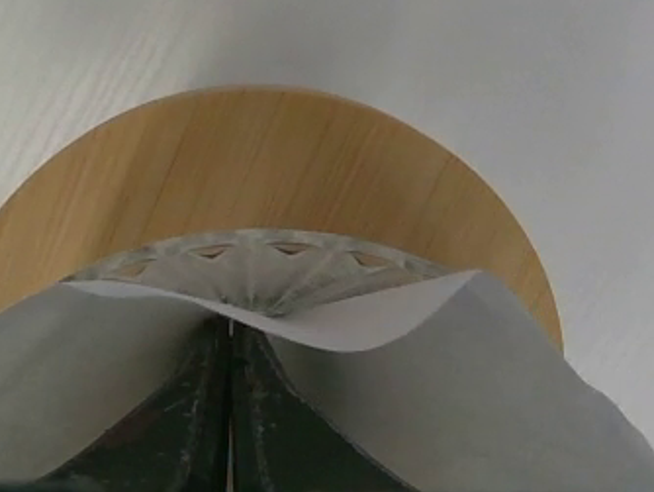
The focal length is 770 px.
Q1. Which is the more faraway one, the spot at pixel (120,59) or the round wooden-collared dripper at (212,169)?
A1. The spot at pixel (120,59).

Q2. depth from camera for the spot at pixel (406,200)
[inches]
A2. 5.5 inches.

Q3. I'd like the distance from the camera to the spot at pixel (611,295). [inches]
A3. 12.3 inches.

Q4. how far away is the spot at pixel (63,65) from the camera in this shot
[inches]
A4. 10.3 inches.

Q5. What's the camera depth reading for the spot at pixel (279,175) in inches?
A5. 5.3 inches.

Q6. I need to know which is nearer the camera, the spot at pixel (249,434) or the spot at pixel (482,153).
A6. The spot at pixel (249,434).

